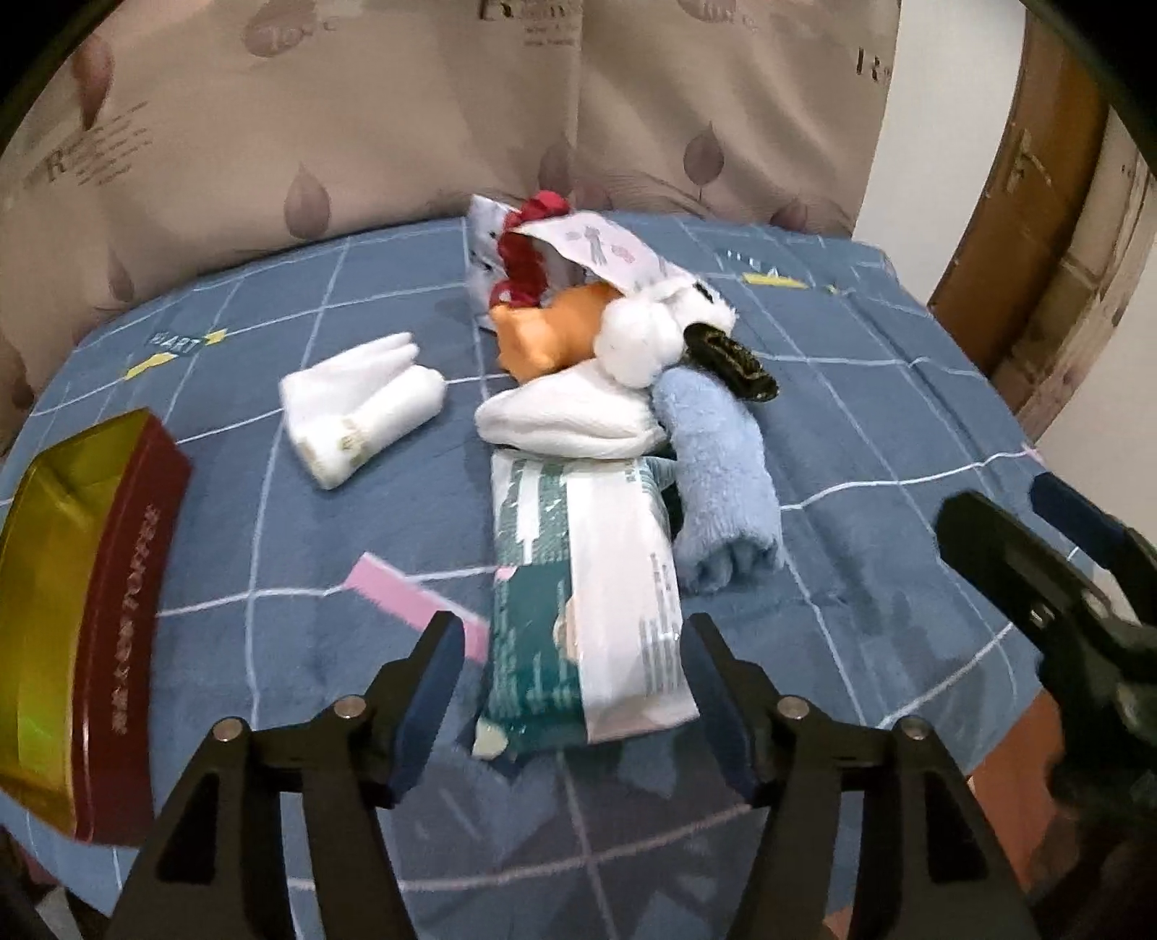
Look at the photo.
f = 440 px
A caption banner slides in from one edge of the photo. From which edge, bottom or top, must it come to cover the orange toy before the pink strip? top
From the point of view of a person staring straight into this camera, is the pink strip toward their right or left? right
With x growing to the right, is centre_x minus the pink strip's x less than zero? no
